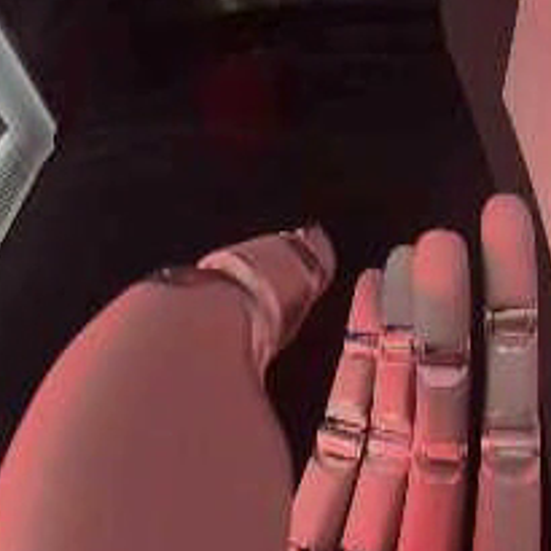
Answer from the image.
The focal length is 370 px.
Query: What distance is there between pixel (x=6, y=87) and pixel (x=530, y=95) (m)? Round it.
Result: 1.88 m
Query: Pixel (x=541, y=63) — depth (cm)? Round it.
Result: 26 cm
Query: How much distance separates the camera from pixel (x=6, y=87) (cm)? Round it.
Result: 134 cm
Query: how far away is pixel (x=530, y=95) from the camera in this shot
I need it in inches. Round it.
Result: 12 in
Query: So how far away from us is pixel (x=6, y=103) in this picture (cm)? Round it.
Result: 134 cm
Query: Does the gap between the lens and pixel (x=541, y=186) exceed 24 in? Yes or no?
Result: no
